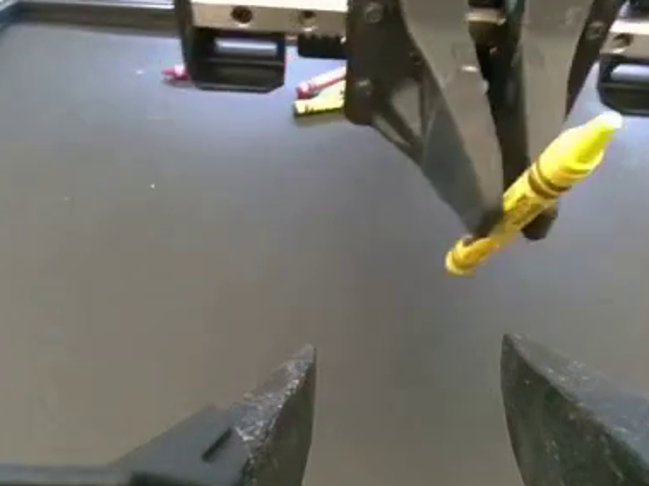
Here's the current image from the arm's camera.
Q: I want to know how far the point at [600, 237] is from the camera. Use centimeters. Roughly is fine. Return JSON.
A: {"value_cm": 29}
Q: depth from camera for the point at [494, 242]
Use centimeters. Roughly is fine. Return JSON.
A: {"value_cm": 13}
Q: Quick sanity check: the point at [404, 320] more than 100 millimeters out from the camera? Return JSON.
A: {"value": true}
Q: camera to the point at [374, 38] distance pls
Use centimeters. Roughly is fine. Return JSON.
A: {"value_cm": 16}
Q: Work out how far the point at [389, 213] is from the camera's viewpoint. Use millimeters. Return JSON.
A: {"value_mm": 308}
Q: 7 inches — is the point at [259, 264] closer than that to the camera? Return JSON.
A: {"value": false}
